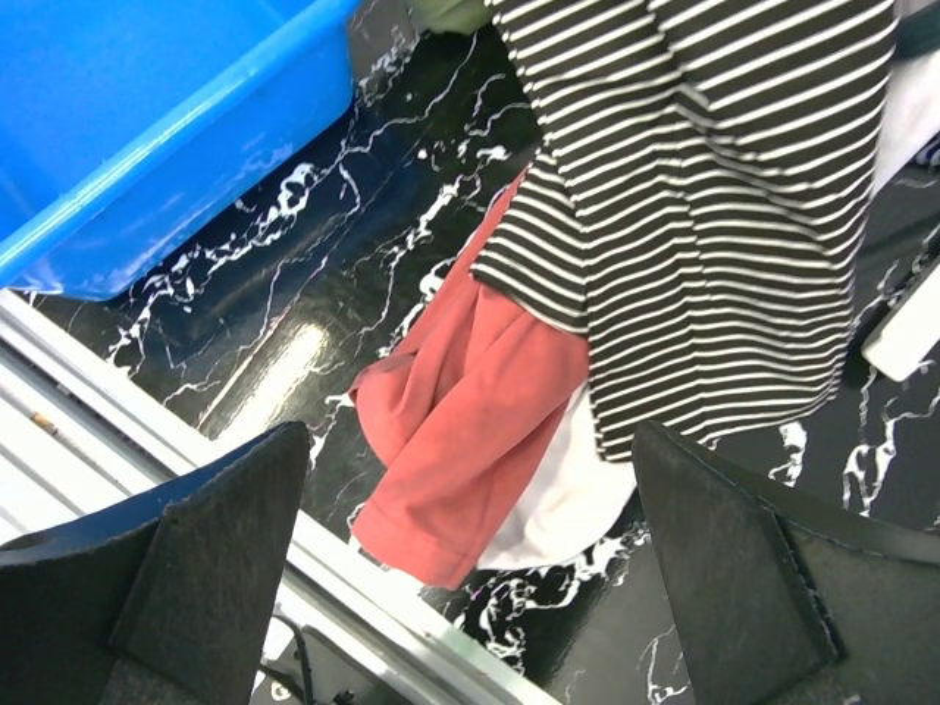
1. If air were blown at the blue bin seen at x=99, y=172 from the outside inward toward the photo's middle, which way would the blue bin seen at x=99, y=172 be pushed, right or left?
right
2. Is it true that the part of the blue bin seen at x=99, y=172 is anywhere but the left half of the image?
no
